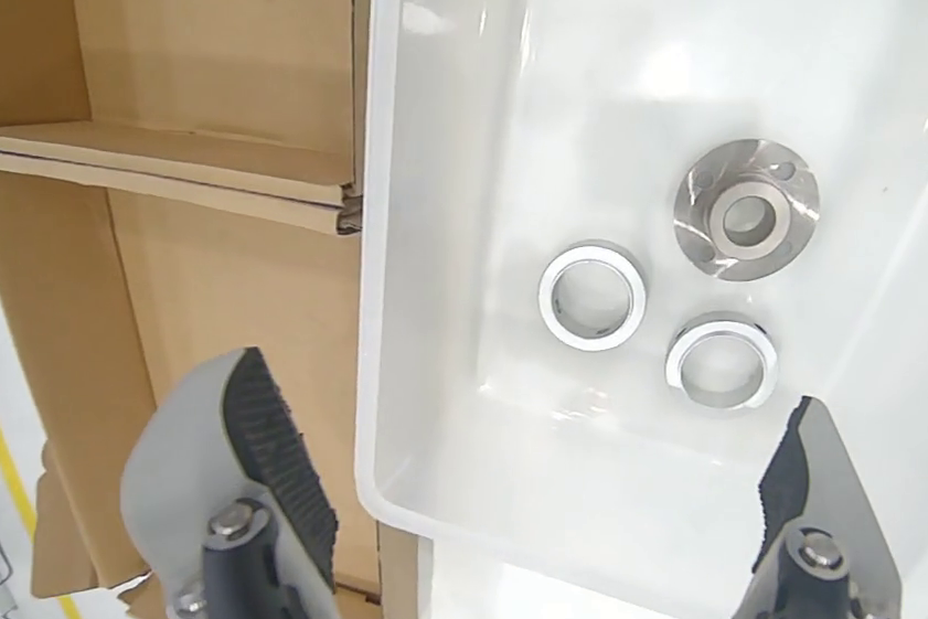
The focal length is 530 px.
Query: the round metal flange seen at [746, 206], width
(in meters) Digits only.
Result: 0.055
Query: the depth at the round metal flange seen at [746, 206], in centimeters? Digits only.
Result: 20.3
